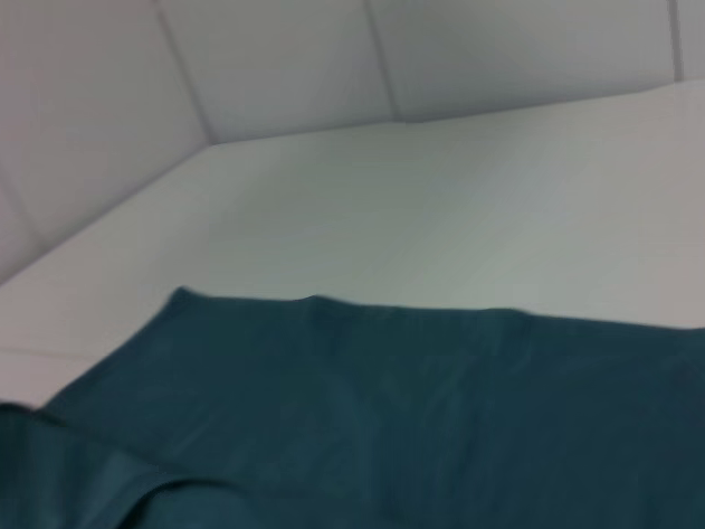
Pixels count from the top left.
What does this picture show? It shows dark teal fabric spread on a pale surface in front of light, panelled or tiled walls.
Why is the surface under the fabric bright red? It isn't red; it's pale, close to white.
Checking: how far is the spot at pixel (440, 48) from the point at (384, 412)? 64.4 cm.
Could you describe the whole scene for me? A dark teal piece of fabric fills the lower part of the view, with a fold at the lower left. It lies on a plain, pale surface. Behind that are light-coloured walls divided by darker lines, meeting at a corner on the left.
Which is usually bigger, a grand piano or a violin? A grand piano.
